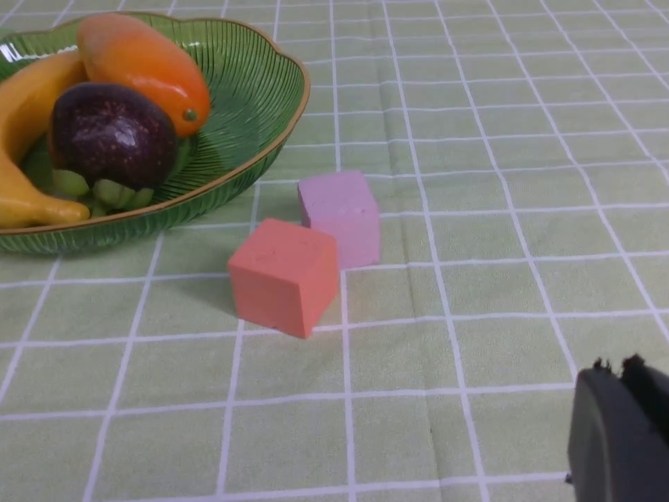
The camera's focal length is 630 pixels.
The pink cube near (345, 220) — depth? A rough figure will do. 29 cm
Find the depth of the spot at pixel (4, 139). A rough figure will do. 37 cm
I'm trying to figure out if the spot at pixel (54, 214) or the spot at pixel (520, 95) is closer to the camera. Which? The spot at pixel (54, 214)
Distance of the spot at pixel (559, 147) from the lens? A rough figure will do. 39 cm
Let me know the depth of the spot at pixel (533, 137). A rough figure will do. 40 cm
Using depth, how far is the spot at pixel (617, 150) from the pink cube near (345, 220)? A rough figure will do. 19 cm
